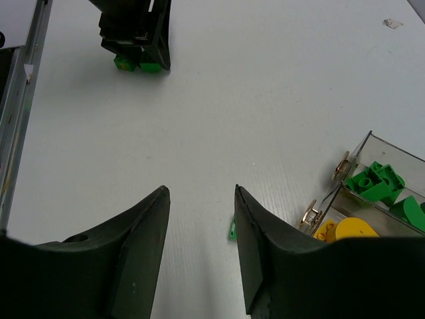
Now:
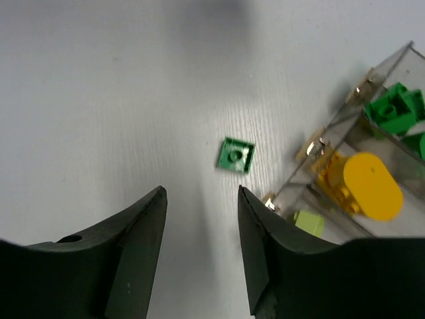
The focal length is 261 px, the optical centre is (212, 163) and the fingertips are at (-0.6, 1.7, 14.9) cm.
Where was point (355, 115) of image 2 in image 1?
[338, 186]
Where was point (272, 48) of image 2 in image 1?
[269, 143]
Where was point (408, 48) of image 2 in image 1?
[369, 134]
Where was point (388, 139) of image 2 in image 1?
[373, 207]
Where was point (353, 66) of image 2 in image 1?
[336, 151]
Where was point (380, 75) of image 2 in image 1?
[353, 155]
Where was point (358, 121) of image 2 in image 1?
[339, 190]
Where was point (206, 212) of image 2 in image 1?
[219, 278]
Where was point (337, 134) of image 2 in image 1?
[326, 203]
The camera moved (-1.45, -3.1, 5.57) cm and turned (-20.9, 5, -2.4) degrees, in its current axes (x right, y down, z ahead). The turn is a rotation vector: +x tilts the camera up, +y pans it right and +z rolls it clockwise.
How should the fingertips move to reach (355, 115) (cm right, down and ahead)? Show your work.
Same point in image 1: (338, 186)
Lens distortion: small
Corrected for the turn = (338, 186) rotated by (20.9, -5, 2.4) degrees = (315, 95)
Parallax in x = 315 - 355 = -40 px
Pixels from centre = 315 - 212 = 103 px
Depth = (focal length * move right - pixels from centre * move ahead) / parallax = (261 * (-1.45) - 103 * 5.57) / (-40) = (-378.45 - 573.71) / (-40) = -952.16 / (-40) = 23.8 cm
Right of the camera ≈ 13.2 cm
Down from the camera ≈ -4.4 cm
Offset = (right, down, depth) - fingertips = (13.2, -4.4, 23.8) - (-0.6, 1.7, 14.9) = (13.8, -6.1, 8.9) cm
Is that point where the fingertips would close? no
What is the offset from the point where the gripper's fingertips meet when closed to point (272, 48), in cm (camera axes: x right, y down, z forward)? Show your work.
Same point in image 1: (269, 143)
Lens distortion: small, but the parallax is too slight for a reliable depth
Depth by eye ≈ 29.3 cm
Right of the camera = (x - centre x) * depth / focal length = (272 - 212) * 29.3 / 261 = 6.7 cm
Down from the camera = (y - centre y) * depth / focal length = (48 - 163) * 29.3 / 261 = -12.9 cm
Offset = (right, down, depth) - fingertips = (6.7, -12.9, 29.3) - (-0.6, 1.7, 14.9) = (7.3, -14.6, 14.4) cm
Is that point where the fingertips would close? no
